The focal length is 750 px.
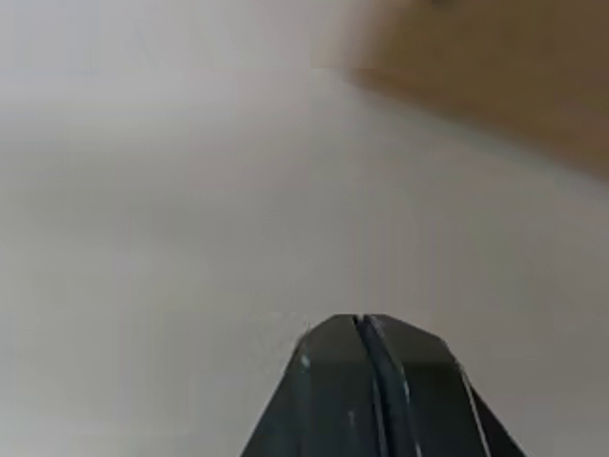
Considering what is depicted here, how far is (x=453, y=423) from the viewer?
67 millimetres

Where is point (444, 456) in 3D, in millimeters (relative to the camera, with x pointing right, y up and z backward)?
(12, -20, -64)

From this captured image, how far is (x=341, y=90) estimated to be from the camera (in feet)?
0.374

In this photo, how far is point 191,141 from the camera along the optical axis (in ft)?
0.360

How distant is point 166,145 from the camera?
0.358ft

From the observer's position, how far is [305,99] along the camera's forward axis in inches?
4.47

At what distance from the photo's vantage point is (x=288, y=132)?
4.42 inches

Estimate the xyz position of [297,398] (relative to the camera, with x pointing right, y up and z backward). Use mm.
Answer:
(-1, -16, -71)

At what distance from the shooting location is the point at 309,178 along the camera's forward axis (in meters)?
0.111

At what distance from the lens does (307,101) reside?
113 mm

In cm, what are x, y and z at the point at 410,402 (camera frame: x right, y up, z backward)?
(1.0, -1.6, -6.9)

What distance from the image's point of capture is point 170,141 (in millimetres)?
109
